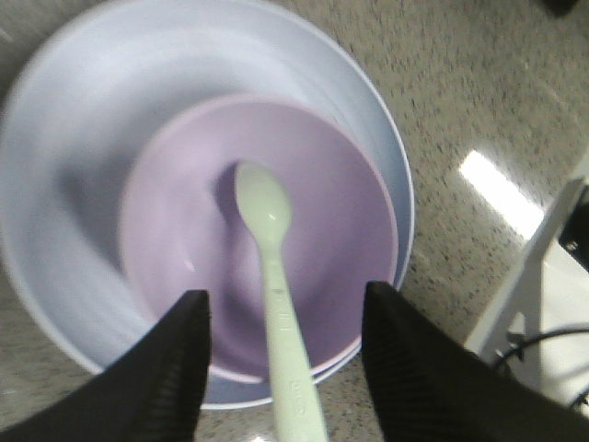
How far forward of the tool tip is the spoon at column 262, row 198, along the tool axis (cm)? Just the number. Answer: 11.1
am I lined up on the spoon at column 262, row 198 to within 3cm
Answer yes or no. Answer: Yes
